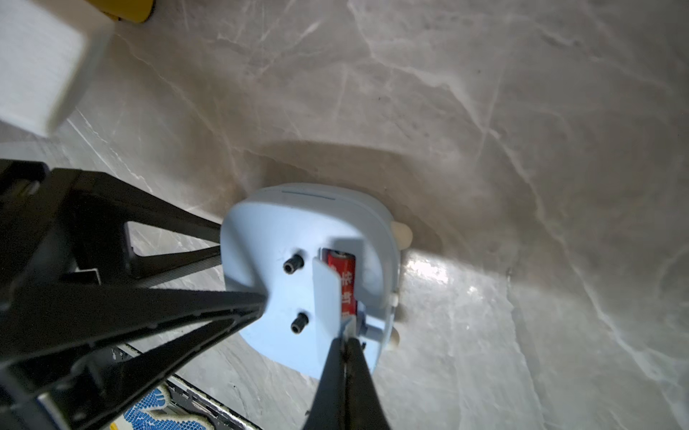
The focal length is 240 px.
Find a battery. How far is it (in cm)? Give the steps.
Position in the image: (341, 262)
Edges: (339, 252), (347, 316)
Span in the image = √((347 - 339)² + (316 - 252)²) = 64 px
Physical span ≈ 2.5 cm
Depth = focal length × physical span / span in the image = 240 × 2.5 / 64 = 9.4 cm
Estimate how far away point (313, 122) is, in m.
0.13
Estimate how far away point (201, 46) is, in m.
0.14
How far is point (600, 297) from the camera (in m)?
0.10
